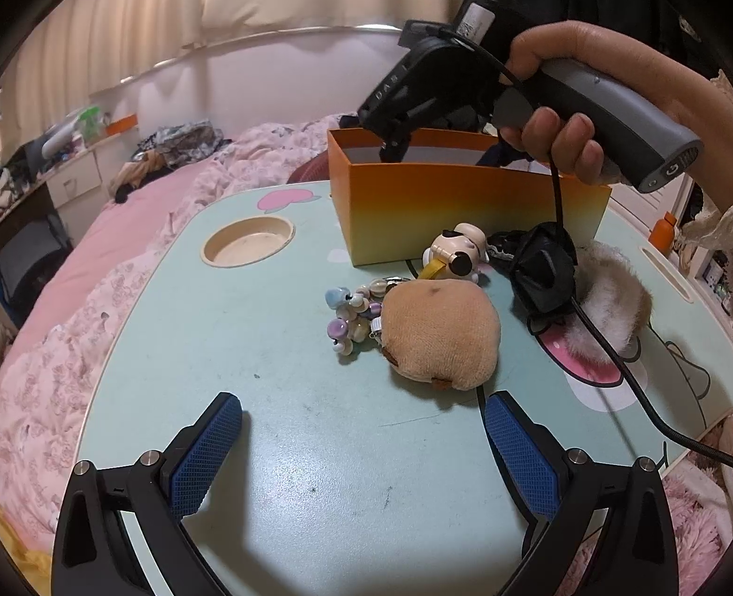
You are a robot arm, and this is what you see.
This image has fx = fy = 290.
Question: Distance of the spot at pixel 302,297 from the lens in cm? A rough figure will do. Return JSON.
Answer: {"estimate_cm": 16}

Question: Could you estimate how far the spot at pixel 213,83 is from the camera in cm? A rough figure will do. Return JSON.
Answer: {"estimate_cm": 93}

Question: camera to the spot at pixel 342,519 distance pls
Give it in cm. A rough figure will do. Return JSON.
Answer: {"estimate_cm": 8}

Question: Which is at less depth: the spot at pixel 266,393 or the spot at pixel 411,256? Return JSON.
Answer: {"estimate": "spot at pixel 266,393"}

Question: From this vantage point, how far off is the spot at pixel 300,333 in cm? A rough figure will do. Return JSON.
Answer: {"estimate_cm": 14}

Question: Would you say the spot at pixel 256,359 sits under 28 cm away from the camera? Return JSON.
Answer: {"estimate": true}

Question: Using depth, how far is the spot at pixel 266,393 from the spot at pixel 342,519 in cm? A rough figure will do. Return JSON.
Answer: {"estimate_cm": 6}

